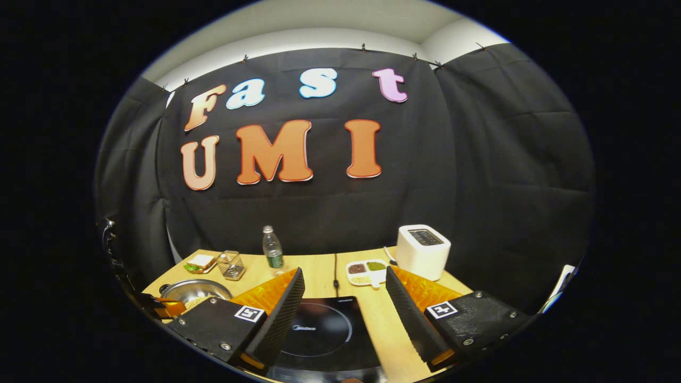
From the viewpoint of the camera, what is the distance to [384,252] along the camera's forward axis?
2.356 ft

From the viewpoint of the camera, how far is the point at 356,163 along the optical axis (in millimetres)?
777

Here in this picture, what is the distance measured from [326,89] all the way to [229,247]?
1096 millimetres

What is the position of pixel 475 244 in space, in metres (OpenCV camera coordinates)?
(0.714, 0.292, 0.658)

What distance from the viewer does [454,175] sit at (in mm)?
837

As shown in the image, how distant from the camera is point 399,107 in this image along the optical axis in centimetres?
75.5

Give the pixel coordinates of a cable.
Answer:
[335, 268]

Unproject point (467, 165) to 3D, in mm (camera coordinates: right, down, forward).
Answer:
(691, -190, 728)

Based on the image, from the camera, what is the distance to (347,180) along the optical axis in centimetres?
78.4

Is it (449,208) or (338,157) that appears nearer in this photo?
(338,157)

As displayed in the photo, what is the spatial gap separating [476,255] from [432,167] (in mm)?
608

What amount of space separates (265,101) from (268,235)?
72.3 centimetres

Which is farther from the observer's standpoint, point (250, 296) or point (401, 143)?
point (401, 143)

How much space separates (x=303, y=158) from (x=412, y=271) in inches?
26.17

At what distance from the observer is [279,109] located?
690 mm

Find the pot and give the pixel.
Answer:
[194,290]

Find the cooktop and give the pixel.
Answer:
(324, 330)

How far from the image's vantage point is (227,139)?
2.215 ft

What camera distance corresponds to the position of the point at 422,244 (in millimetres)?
438
